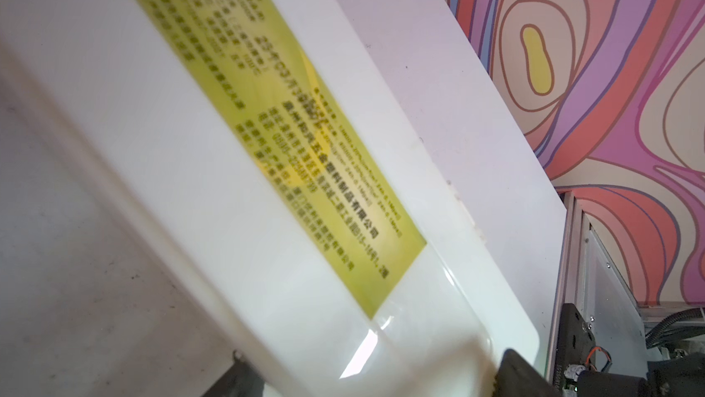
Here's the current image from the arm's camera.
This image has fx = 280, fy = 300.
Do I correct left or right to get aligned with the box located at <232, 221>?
Left, as far as I can tell.
